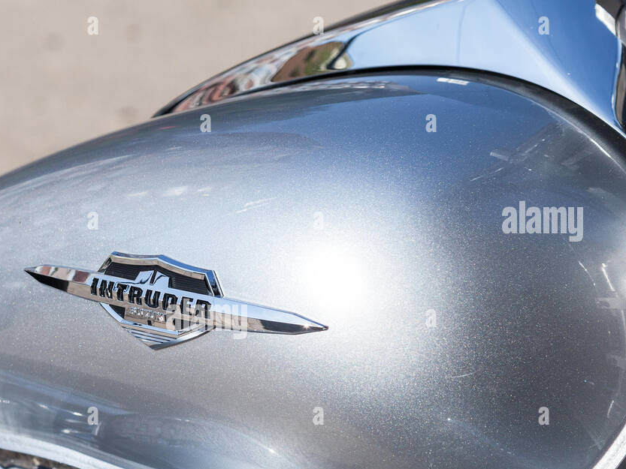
How far does the chrome emblem lie from the point of view of this shot?
Options: 85.9 cm | 121.3 cm
Answer: 85.9 cm
Camera distance of point (58, 236)?
Options: 143.6 cm | 226.3 cm | 91.1 cm
Answer: 91.1 cm
Compute the depth of point (89, 184) in camera coordinates.
Options: 91.7 cm | 45.9 cm | 64.9 cm
Answer: 91.7 cm
What's the range from the camera to point (168, 316)?
Options: 53.9 cm | 86.2 cm
Answer: 86.2 cm
Estimate depth: point (331, 236).
Options: 83.0 cm | 134.9 cm | 219.0 cm | 51.1 cm
Answer: 83.0 cm
